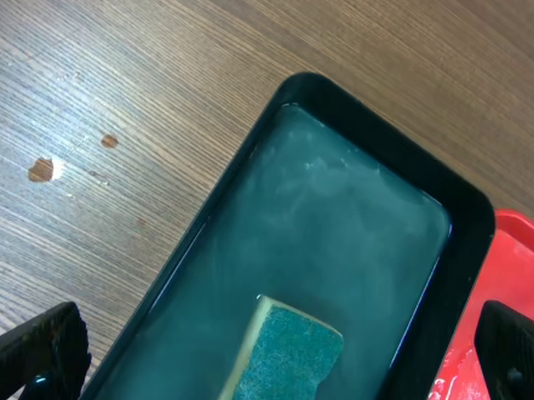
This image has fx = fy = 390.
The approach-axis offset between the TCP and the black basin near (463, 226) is 19.0 centimetres.
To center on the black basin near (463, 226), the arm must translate right.
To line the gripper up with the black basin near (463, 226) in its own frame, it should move 14.1 centimetres to the right and 9.1 centimetres down.
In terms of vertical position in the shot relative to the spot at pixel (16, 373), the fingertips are further up.
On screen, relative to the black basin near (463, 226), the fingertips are lower.
